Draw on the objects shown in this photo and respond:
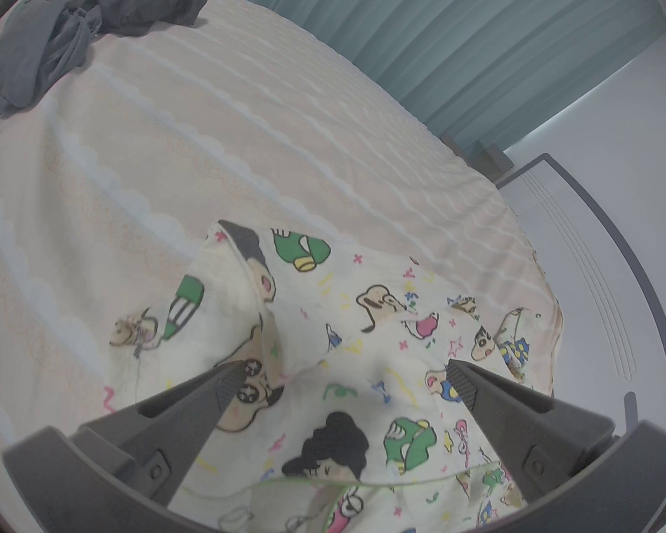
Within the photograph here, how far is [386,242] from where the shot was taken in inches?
8.71

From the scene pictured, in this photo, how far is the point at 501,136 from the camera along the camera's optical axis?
3.422 feet

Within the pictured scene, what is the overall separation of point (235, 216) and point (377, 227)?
146 millimetres

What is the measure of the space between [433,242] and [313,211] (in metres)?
0.198

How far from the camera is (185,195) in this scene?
123 mm

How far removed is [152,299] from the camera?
0.296ft

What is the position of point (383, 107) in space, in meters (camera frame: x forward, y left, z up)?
(0.543, -0.150, 0.485)

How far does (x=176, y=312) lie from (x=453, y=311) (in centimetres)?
23.0

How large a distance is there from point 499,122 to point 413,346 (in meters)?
1.651

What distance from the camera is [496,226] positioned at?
452mm

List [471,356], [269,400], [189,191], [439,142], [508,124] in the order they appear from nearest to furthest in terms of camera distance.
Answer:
[269,400]
[189,191]
[471,356]
[439,142]
[508,124]

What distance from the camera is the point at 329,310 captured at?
0.465 ft

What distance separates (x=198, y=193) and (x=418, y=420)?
0.747 feet

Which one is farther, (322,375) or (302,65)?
(302,65)

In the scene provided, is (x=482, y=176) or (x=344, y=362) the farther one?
(x=482, y=176)

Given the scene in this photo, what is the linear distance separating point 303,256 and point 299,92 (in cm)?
30.8

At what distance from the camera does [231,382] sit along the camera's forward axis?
0.084 metres

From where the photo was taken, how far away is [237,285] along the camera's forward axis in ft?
0.359

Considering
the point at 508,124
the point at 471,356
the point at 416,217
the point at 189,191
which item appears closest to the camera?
the point at 189,191

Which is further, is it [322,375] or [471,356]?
[471,356]

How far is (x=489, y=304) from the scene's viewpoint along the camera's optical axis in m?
0.306

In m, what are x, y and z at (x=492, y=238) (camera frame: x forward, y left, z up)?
(0.426, -0.378, 0.065)

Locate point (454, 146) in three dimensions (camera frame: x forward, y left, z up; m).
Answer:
(1.138, -0.789, 0.782)
